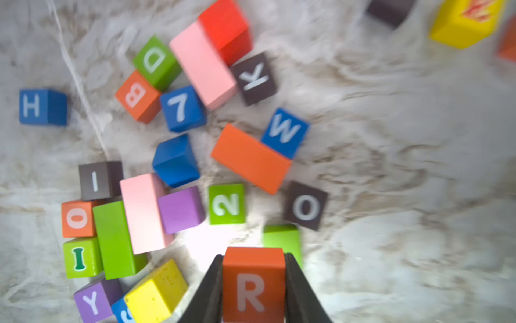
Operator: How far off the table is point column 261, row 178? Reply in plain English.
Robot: It's 15 millimetres up.
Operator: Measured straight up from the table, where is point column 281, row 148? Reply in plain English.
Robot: It's 15 millimetres up.
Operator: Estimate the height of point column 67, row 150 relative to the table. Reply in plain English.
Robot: Its height is 0 millimetres.
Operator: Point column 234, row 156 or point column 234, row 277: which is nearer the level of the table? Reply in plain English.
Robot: Point column 234, row 156 is lower.
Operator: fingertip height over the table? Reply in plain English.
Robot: I'd estimate 62 millimetres.
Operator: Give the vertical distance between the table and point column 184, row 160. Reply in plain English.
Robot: Its height is 16 millimetres.
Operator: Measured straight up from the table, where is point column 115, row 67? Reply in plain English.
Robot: Its height is 0 millimetres.
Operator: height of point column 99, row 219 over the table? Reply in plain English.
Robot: Its height is 15 millimetres.
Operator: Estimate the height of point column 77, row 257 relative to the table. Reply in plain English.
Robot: Its height is 19 millimetres.
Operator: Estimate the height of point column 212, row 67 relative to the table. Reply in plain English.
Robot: It's 15 millimetres up.
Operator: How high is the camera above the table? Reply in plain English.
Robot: It's 157 millimetres up.
